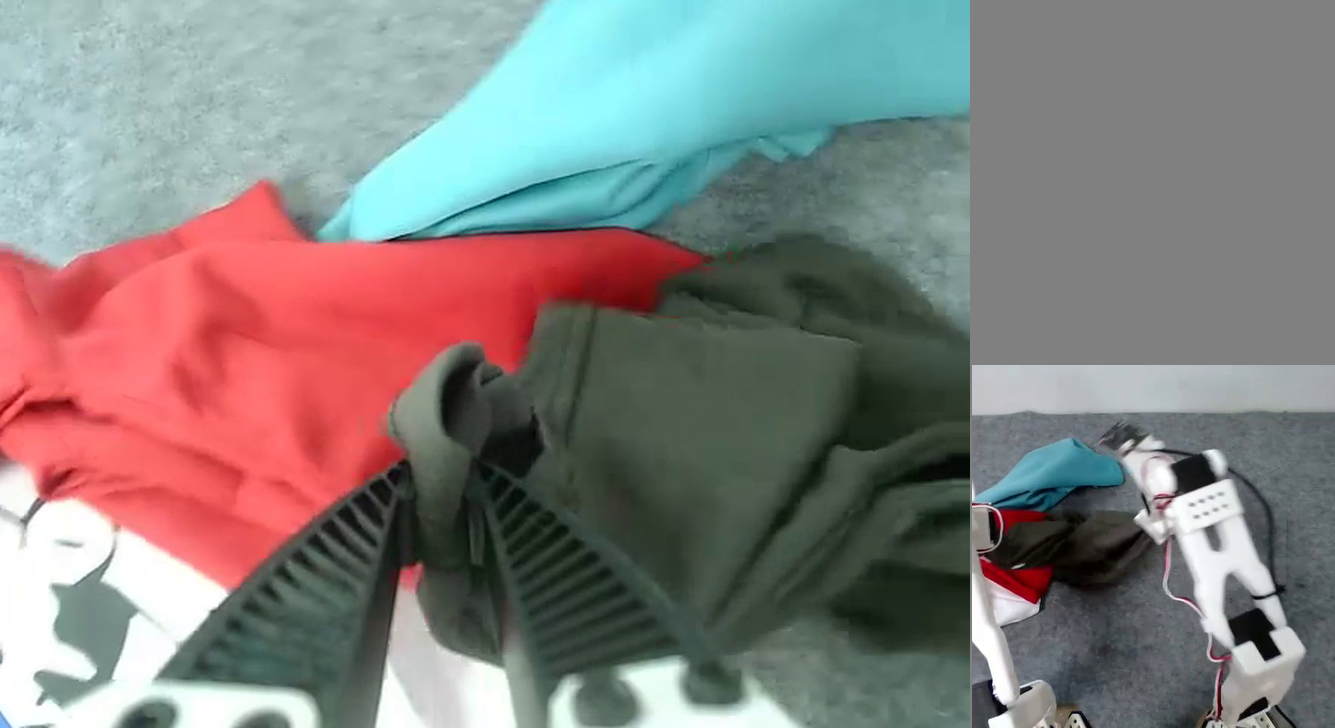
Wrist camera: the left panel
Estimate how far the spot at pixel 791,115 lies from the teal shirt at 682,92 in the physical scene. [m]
0.035 m
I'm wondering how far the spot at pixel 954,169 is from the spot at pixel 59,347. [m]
0.300 m
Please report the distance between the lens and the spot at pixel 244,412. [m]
0.187 m
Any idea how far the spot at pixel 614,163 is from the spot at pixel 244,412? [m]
0.128 m
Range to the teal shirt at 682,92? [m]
0.194 m
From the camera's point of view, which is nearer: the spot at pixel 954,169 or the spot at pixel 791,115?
the spot at pixel 791,115
